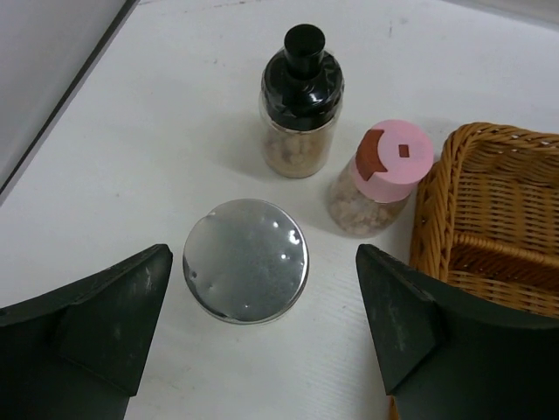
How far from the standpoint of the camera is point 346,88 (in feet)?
1.17

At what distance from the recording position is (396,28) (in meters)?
0.38

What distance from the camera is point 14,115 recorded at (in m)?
0.36

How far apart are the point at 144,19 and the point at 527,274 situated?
18.20 inches

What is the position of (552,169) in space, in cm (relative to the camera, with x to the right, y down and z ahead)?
(23.7, -3.9, 28.6)

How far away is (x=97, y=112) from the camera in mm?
357

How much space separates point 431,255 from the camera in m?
0.25

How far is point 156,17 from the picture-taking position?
0.39 metres

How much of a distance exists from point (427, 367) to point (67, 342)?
85 mm

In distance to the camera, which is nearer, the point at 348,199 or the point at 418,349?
the point at 418,349

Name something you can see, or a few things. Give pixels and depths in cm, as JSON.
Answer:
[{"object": "pink-capped bottle", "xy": [383, 175], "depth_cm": 21.2}, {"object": "wicker tray", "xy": [498, 219], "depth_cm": 30.3}, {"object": "black-capped round bottle", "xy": [302, 101], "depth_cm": 22.5}]

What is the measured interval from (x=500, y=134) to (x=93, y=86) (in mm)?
396

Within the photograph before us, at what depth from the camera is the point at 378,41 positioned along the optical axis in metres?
0.38

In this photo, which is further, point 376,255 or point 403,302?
point 376,255

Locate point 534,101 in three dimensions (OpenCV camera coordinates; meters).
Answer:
(0.271, -0.118, 0.349)

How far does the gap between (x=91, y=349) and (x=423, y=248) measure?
248 mm

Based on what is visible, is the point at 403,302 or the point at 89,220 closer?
the point at 403,302

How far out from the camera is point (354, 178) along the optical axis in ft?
0.79
